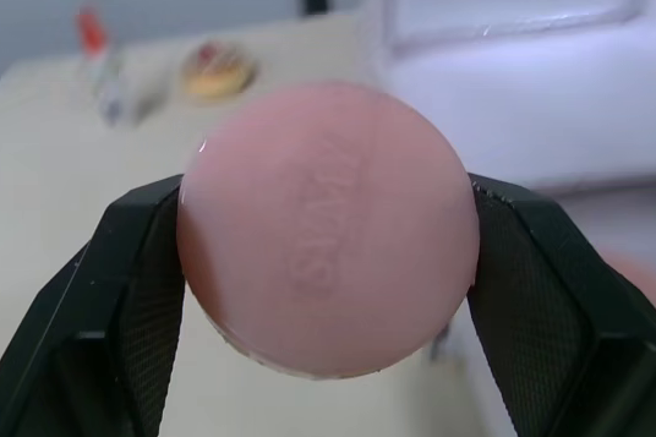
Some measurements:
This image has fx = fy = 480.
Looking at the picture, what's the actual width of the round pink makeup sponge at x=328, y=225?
55 mm.
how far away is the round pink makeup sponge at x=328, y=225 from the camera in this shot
85 mm.
